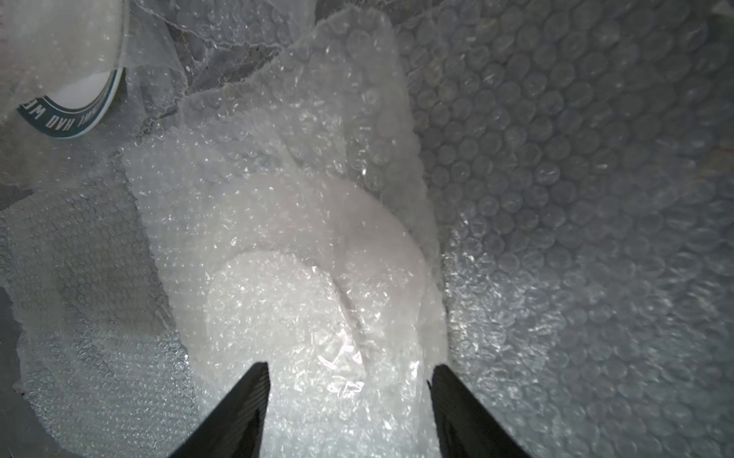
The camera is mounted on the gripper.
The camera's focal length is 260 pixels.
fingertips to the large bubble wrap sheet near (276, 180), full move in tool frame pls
Left: 46 mm / up: 47 mm / forward: 77 mm.
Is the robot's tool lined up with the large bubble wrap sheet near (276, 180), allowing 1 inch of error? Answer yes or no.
No.
